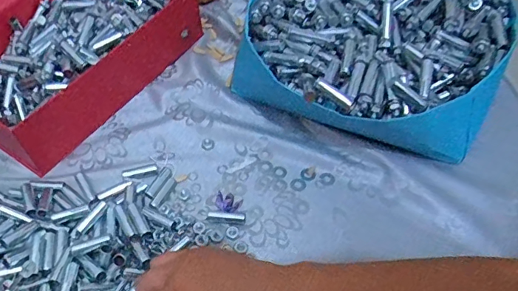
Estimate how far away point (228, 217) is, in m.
0.456
